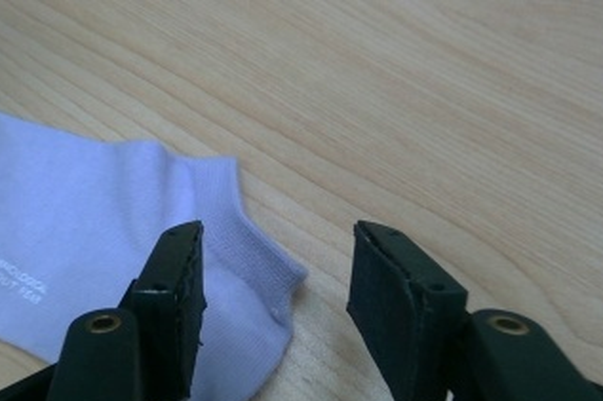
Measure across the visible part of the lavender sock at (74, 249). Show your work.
Real span ≈ 8.0 cm
Edges: (14, 345), (141, 142)
Span in the image = √((141 − 14)² + (345 − 142)²) = 239 px
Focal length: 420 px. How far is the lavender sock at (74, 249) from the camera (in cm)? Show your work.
Depth = focal length × real span / span in the image = 420 × 8.0 / 239 = 14.1 cm
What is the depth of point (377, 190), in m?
0.148
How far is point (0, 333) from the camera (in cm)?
13.2
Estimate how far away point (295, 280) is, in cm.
12.2
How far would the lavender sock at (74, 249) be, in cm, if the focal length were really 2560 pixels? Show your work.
Depth = focal length × real span / span in the image = 2560 × 8.0 / 239 = 85.7 cm
